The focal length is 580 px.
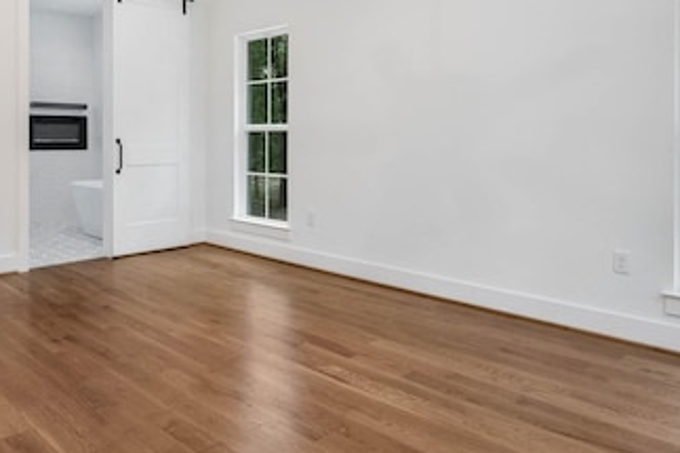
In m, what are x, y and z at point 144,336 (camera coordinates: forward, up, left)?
(3.12, -0.61, 1.11)

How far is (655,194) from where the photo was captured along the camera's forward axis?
3.48 m

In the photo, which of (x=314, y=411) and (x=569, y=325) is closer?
(x=314, y=411)

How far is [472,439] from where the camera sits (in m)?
2.34

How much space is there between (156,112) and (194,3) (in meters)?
1.23

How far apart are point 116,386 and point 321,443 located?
950mm

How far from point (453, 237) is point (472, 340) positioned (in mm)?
924

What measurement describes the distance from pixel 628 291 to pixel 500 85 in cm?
139

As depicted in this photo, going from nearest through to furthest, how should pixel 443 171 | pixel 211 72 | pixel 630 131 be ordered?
pixel 630 131 → pixel 443 171 → pixel 211 72

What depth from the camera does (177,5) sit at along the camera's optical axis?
210 inches

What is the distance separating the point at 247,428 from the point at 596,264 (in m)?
2.36

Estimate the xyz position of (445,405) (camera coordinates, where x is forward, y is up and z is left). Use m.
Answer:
(2.61, -0.73, -0.39)

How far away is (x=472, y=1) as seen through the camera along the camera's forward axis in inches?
156

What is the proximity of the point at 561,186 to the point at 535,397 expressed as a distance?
145 centimetres

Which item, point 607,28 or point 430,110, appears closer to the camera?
point 607,28

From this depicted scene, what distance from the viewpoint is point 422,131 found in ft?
14.1

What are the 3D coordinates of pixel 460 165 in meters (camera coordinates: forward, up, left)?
(4.13, 0.43, -0.75)

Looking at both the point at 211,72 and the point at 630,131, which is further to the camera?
the point at 211,72

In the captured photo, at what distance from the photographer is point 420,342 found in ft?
11.1

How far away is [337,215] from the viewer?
15.8 ft

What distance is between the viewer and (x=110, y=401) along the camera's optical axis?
233cm

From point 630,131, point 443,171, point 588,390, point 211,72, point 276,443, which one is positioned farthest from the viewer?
point 211,72

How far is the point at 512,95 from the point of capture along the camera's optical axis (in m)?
3.88
